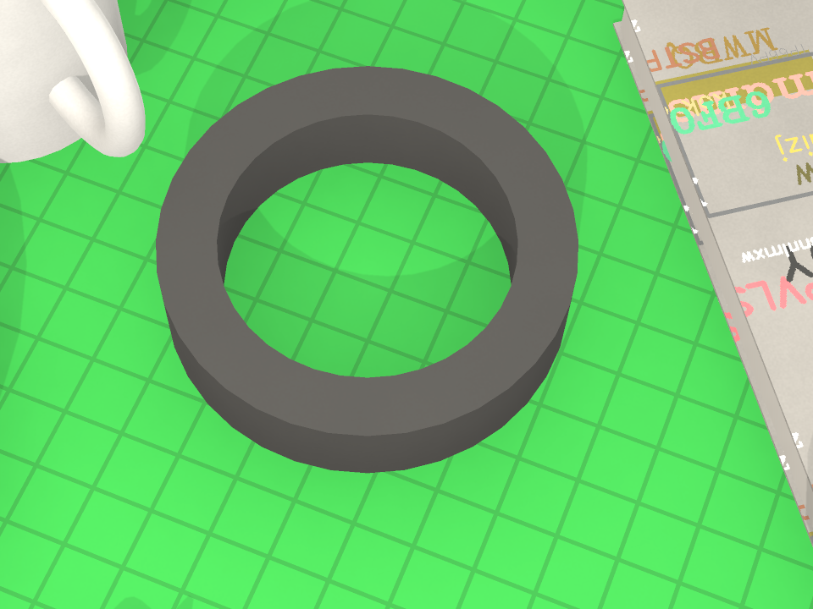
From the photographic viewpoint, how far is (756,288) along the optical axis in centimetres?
44.6

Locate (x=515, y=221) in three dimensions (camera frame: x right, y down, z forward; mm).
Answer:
(28, -21, 444)

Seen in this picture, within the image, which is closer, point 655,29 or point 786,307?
point 786,307

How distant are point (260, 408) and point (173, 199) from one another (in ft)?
0.21

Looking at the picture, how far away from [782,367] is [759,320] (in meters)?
0.01

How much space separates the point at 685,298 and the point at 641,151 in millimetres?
46

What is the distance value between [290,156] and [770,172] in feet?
0.42

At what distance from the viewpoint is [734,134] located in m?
0.47

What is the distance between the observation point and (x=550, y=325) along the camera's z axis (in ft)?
1.41

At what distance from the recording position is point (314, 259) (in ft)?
1.53

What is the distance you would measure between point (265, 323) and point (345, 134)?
0.06 m

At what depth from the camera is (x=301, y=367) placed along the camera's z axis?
424mm

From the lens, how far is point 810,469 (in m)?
0.42

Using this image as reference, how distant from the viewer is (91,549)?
427mm

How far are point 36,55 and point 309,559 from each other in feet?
0.47

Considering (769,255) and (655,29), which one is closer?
(769,255)

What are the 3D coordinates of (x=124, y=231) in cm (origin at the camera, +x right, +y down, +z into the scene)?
(-7.6, -2.0, 46.8)

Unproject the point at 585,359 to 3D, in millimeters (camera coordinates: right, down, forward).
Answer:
(46, 14, 453)

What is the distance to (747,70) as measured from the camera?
0.48 meters

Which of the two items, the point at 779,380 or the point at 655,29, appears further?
the point at 655,29

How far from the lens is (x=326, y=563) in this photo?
1.400 feet
